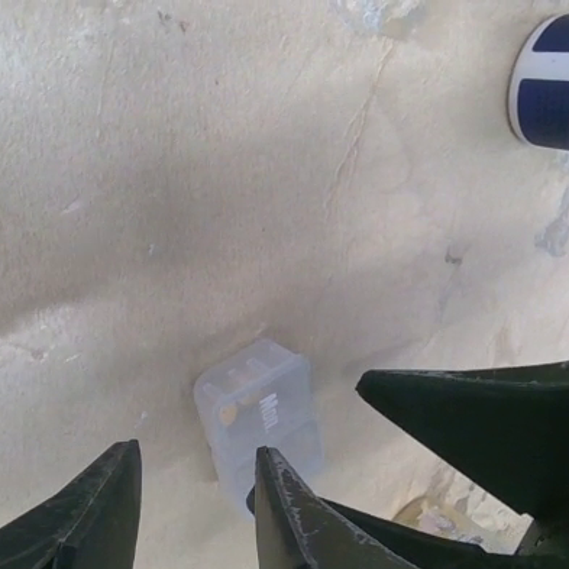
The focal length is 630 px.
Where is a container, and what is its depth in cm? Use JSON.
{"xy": [252, 391], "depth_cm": 20.9}
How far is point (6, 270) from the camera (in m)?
0.169
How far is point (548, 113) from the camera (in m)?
0.242
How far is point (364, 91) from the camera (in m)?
0.212
